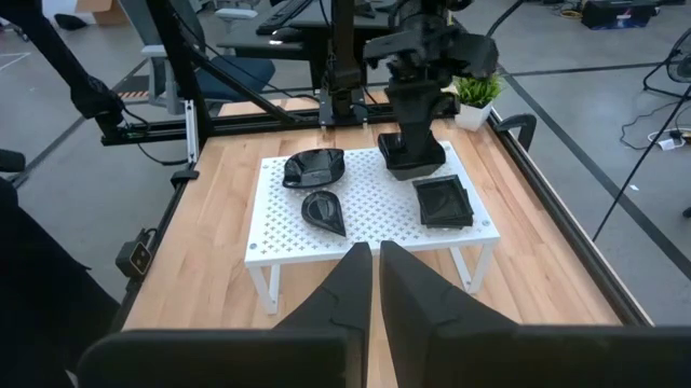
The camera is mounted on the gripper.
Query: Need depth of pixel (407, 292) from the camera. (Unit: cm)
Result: 7.3
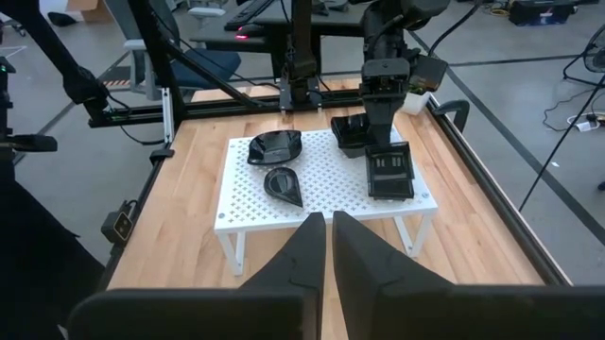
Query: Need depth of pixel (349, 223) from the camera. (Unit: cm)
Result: 9.1
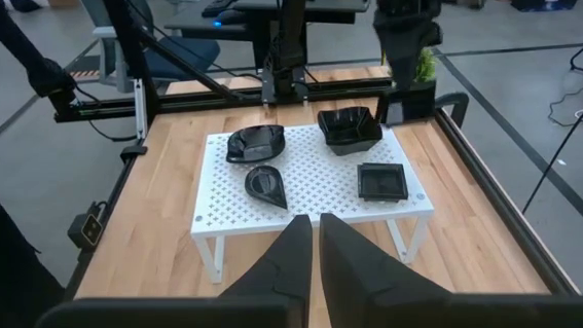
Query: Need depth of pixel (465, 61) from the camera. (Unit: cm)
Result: 294.3
